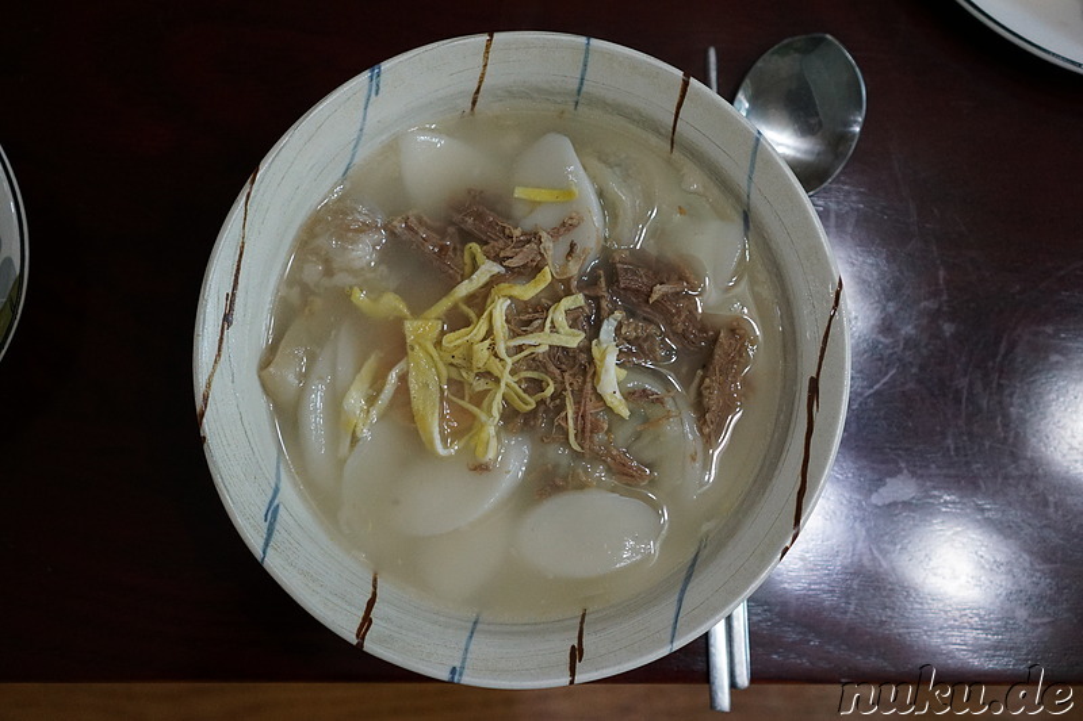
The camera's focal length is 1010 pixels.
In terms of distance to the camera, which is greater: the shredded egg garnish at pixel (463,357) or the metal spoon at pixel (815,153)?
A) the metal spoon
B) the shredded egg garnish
A) the metal spoon
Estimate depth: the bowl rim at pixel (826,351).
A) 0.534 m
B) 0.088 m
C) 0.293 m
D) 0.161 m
C) 0.293 m
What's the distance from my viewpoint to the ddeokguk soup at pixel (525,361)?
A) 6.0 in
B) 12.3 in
B) 12.3 in
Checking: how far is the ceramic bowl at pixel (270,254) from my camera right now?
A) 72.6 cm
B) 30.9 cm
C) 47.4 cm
B) 30.9 cm
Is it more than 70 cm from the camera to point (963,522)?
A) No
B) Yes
A) No
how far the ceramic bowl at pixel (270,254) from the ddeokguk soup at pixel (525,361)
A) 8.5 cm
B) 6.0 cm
A) 8.5 cm
